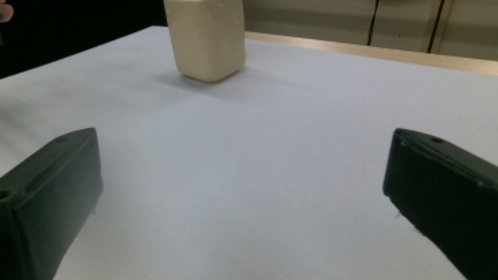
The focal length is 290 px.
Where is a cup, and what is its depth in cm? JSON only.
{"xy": [206, 20], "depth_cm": 34.5}
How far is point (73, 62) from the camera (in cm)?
54.8
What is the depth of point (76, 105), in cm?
38.7
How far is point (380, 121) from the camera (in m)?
0.279
